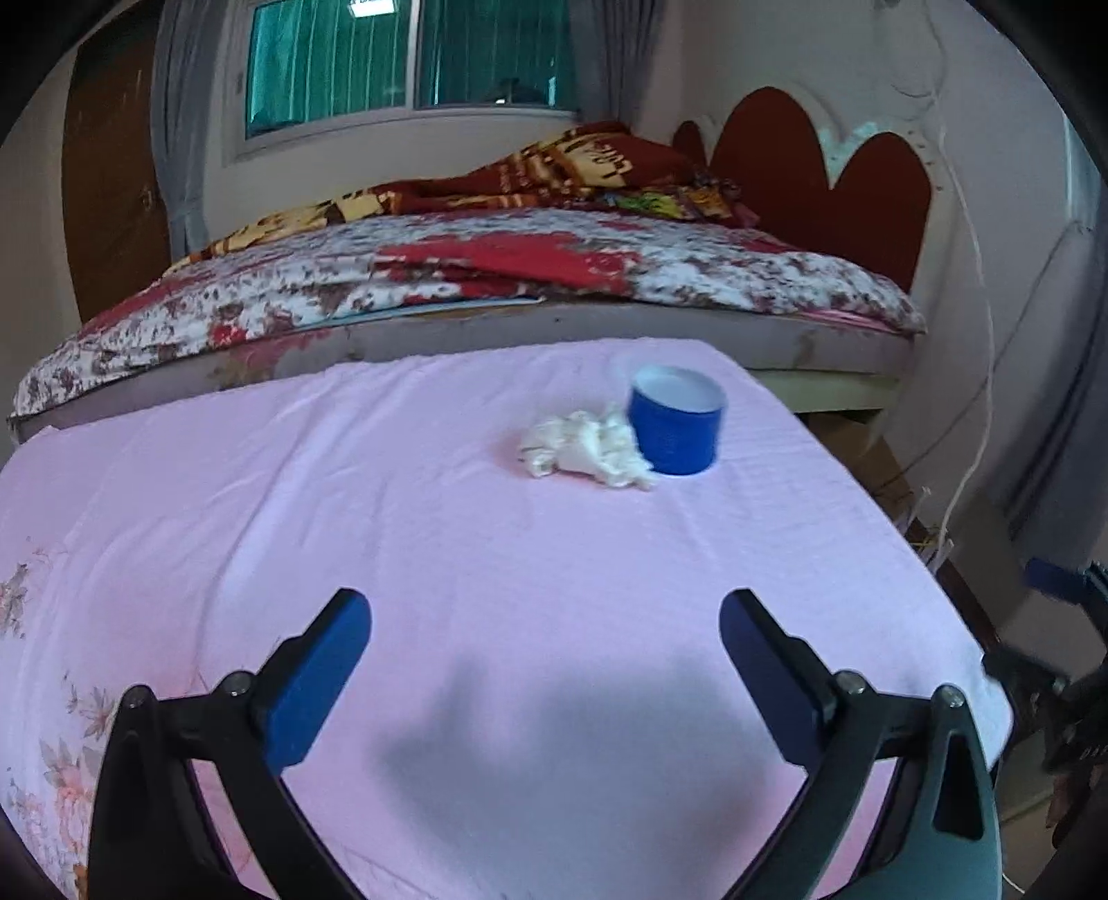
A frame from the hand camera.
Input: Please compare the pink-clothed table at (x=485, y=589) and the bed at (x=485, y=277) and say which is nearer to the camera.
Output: That's the pink-clothed table.
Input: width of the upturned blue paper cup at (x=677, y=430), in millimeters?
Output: I'd estimate 68 mm.
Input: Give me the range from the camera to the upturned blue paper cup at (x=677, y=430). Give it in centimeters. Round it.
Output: The depth is 28 cm.
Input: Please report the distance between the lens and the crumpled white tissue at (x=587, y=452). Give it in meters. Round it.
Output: The camera is 0.27 m from the crumpled white tissue at (x=587, y=452).
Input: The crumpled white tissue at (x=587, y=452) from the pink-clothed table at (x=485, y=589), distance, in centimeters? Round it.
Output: Around 11 cm.
